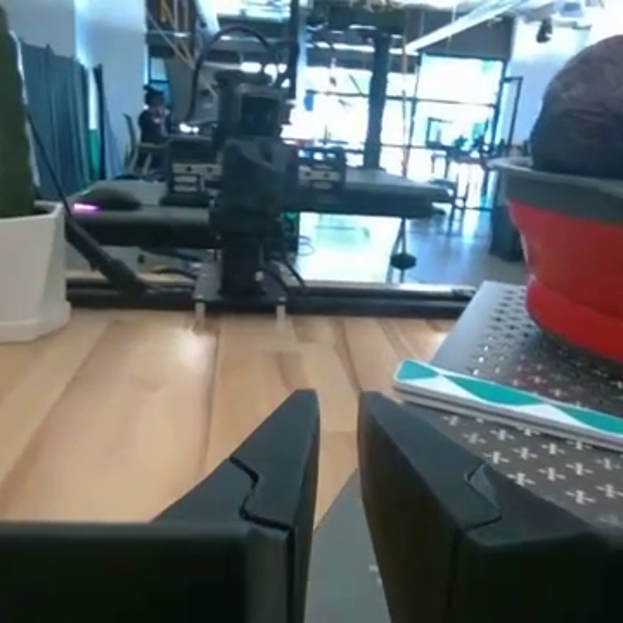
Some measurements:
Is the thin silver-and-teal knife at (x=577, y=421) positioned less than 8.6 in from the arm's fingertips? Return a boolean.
True

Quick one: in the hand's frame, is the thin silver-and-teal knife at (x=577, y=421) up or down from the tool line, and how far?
Down: 1.6 in

